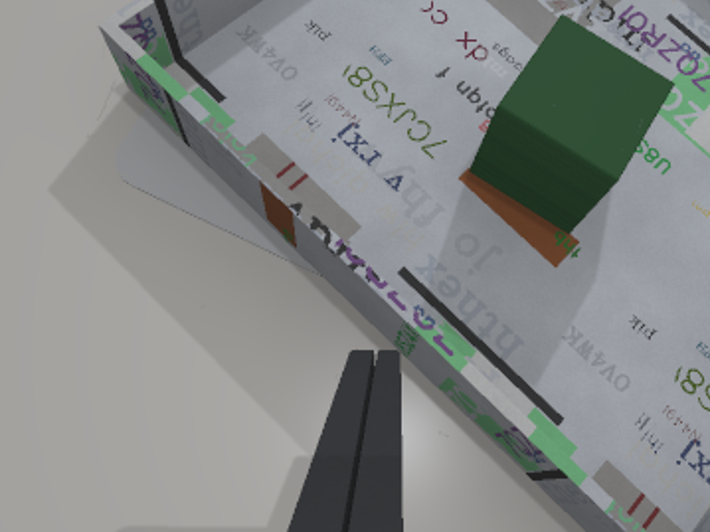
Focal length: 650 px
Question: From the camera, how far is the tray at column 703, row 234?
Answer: Estimated at 229 millimetres.

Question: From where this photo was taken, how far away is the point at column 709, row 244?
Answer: Somewhere near 227 millimetres.

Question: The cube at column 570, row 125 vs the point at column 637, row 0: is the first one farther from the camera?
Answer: No.

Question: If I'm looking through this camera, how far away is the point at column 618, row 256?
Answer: The point at column 618, row 256 sits about 224 millimetres away.

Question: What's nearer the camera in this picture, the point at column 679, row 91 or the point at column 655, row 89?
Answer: The nearer one is the point at column 655, row 89.

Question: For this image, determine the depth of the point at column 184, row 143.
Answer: Somewhere near 235 millimetres.

